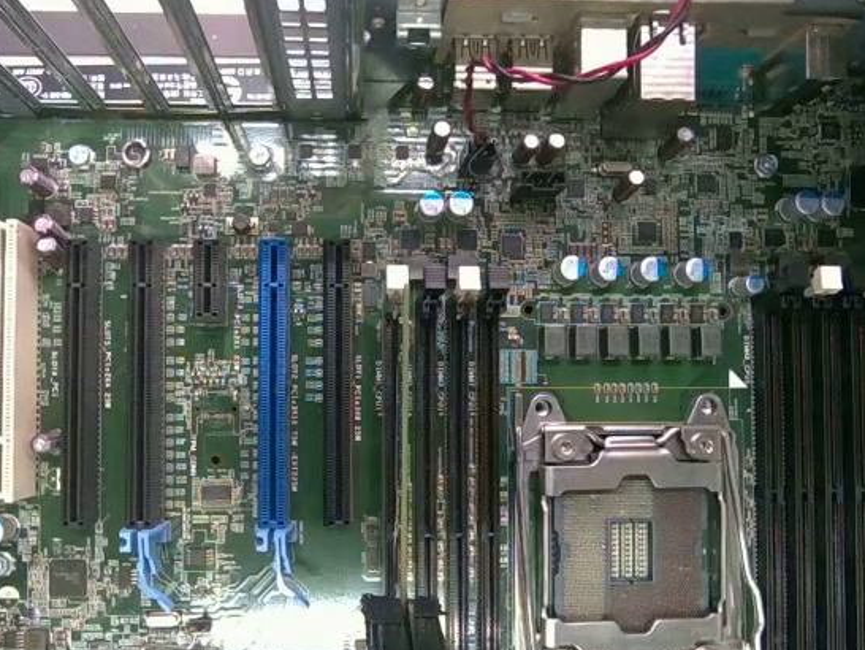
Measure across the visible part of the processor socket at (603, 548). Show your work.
Real span ≈ 7.9 cm
Edge pixels: (512, 548), (746, 548)
Span in pixels = 746 - 512 = 234 px
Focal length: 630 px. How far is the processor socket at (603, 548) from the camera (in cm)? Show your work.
Depth = focal length * real span / span in pixels = 630 * 7.9 / 234 = 21.3 cm
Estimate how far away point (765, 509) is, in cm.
20.9
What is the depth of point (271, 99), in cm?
19.6
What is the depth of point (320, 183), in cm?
20.8
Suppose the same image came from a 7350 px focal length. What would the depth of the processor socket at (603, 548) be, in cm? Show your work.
Depth = focal length * real span / span in pixels = 7350 * 7.9 / 234 = 248.1 cm
